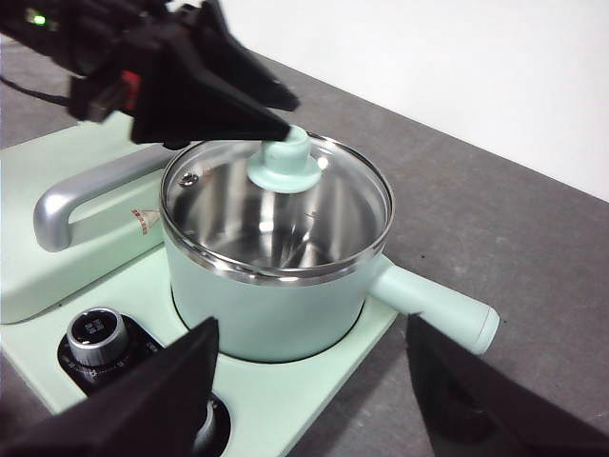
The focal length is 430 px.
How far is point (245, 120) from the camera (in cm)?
24.4
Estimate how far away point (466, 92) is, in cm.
67.8
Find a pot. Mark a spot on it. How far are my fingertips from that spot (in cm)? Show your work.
Where the fingertips would meet: pixel (315, 330), depth ~ 12.3 cm
Pot: pixel (299, 288), depth ~ 24.5 cm
Ahead = object depth - fingertip depth = 24.5 - 12.3 = 12.2 cm
Right of the fingertips ~ -0.8 cm
Down from the fingertips ~ 0.5 cm
Total distance = sqrt(ahead**2 + right**2 + down**2) = sqrt(12.2**2 + (-0.8)**2 + 0.5**2) = 12.2 cm
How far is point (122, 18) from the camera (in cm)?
22.7
